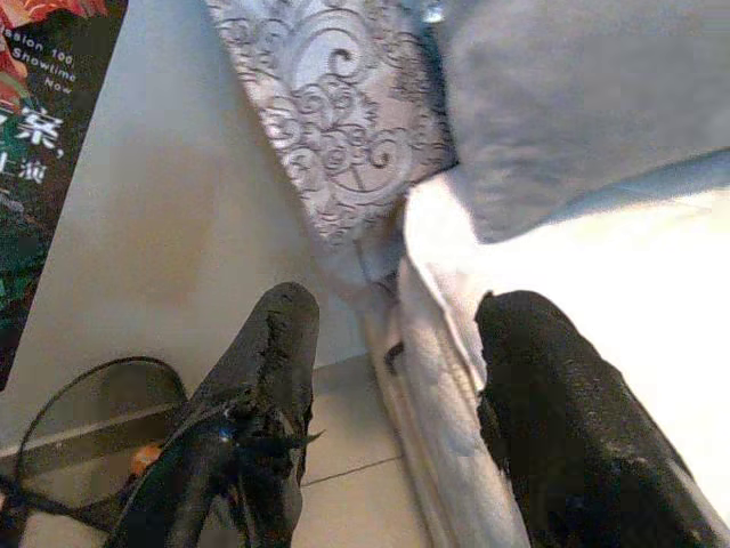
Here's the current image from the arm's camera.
**Tell me the distance from the camera to the surface at column 640, row 247.**
11.9 in

**Tell me the distance from the camera to the surface at column 697, row 235.**
11.9 in

**Tell me the distance from the camera to the surface at column 144, row 139.**
20.6 in

**Tell me the distance from the camera to the surface at column 584, row 112.**
11.2 in

**Tell me the distance from the camera to the surface at column 65, row 395.**
29.0 in

**Tell me the distance from the camera to the surface at column 326, row 82.**
13.2 in

